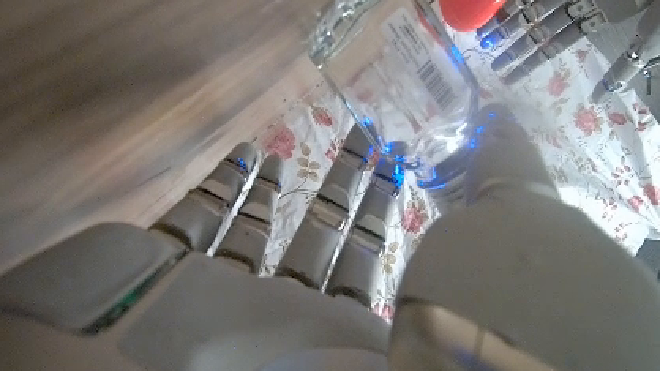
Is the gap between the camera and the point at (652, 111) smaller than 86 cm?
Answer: no
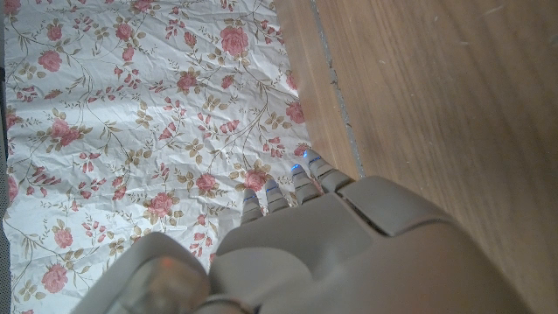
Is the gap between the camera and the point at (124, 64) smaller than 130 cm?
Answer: yes
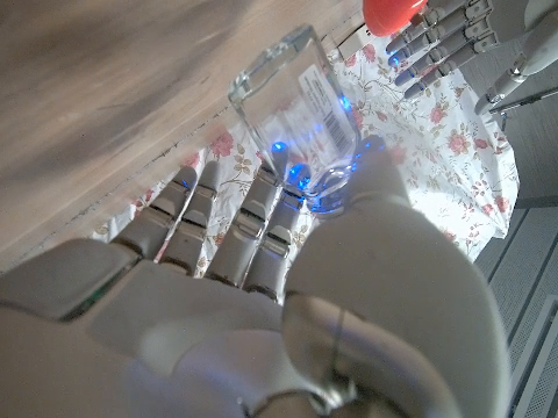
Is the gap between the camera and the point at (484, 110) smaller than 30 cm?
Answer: no
